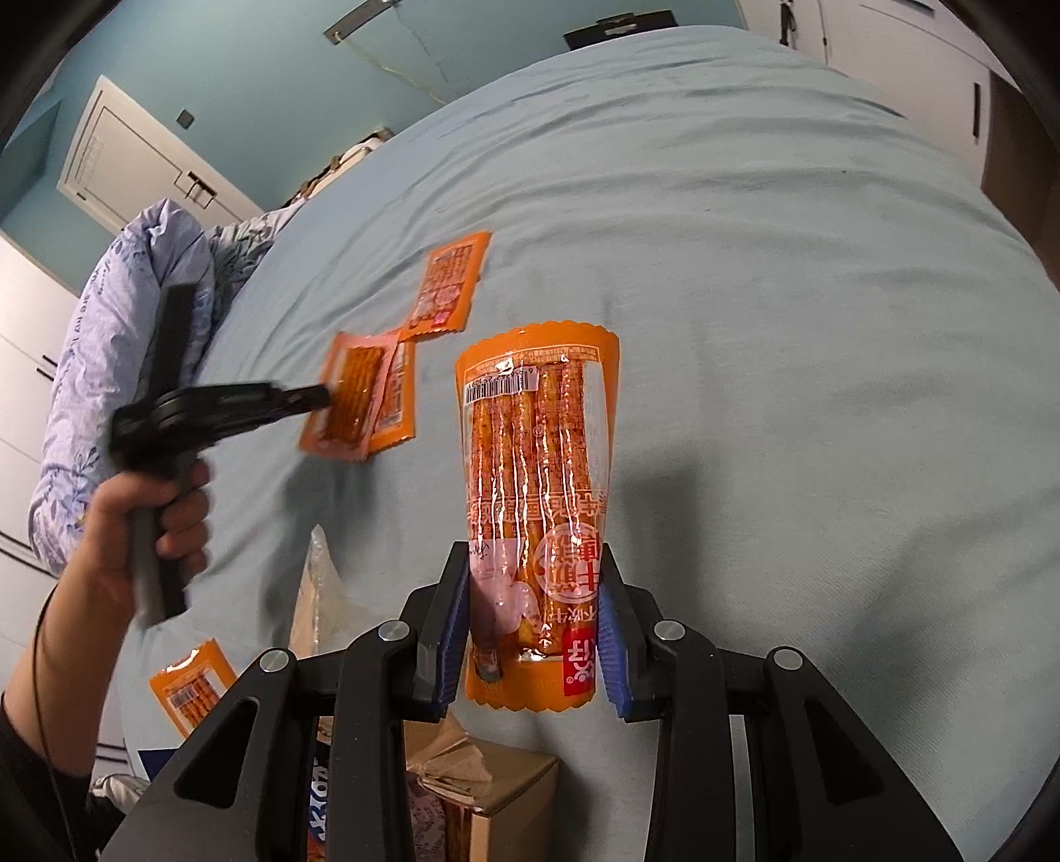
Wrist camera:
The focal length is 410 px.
With only the camera's flash as light, would the orange packet at [443, 300] receive more flash light than the orange snack pack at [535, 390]?
A: no
B: yes
-> A: no
Would the orange packet at [443, 300] need a longer hook than the orange snack pack to pull it in to the camera?
A: yes
B: no
-> A: yes
